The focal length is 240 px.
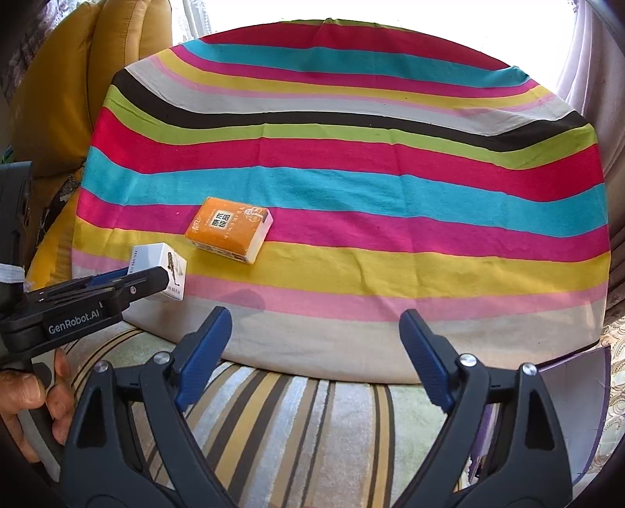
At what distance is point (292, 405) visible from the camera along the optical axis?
5.12 inches

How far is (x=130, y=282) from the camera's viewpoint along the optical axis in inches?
4.88

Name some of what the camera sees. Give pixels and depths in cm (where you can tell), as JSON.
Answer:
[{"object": "striped cushion", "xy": [293, 414], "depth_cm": 12.2}, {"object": "purple box", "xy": [577, 390]}]

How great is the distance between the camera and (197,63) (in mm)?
375

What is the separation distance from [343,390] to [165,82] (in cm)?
55.3

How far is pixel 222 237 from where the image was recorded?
20.2 cm

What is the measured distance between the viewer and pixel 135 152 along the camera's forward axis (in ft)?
0.97

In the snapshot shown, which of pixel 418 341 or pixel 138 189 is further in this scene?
pixel 138 189

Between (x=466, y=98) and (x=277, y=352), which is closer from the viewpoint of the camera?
(x=277, y=352)

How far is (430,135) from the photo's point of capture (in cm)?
32.1

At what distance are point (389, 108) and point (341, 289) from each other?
0.34 meters

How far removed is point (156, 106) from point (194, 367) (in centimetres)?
45.8

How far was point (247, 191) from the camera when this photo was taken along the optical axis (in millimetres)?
266

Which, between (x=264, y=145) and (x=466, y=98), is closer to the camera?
(x=264, y=145)

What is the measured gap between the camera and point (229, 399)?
12.7 cm

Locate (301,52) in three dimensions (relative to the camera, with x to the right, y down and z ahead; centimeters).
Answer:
(-3.2, -42.1, 40.9)

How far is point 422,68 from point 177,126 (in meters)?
0.52

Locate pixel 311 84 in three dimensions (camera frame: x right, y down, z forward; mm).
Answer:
(-10, -329, 420)
